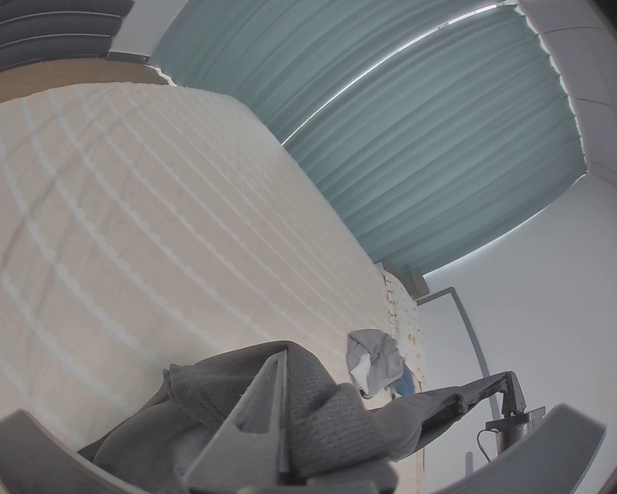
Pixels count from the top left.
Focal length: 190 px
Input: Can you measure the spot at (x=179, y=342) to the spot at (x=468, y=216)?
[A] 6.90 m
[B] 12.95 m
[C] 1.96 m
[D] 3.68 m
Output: C
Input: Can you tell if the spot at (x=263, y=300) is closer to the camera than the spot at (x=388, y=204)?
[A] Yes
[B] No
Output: A
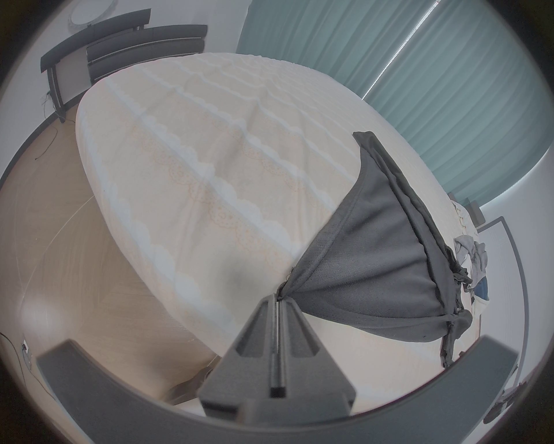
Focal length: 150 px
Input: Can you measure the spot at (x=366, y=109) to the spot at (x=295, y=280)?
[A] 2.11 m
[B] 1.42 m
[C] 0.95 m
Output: C
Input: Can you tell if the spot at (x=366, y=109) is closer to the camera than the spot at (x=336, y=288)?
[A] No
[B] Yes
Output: A
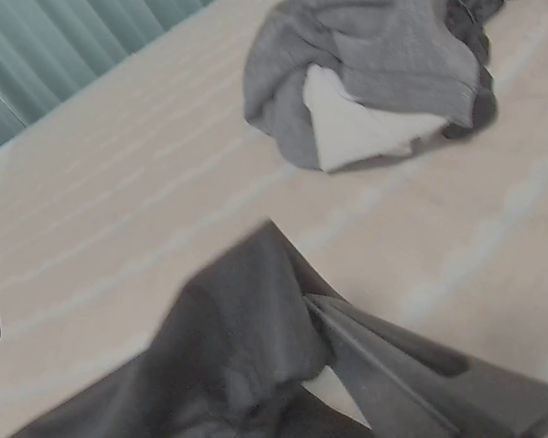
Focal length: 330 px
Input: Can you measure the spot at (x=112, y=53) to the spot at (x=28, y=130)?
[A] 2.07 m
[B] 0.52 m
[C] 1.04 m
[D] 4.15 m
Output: B
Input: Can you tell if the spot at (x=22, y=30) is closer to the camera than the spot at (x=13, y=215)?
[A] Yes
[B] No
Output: B
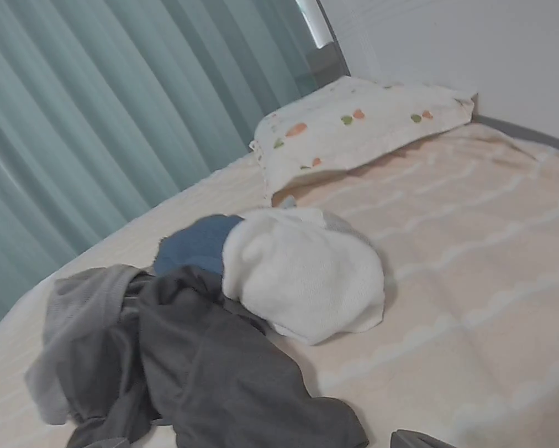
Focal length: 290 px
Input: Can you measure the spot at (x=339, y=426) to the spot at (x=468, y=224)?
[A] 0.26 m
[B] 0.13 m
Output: A
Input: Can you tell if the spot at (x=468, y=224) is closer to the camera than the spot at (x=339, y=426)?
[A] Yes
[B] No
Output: B
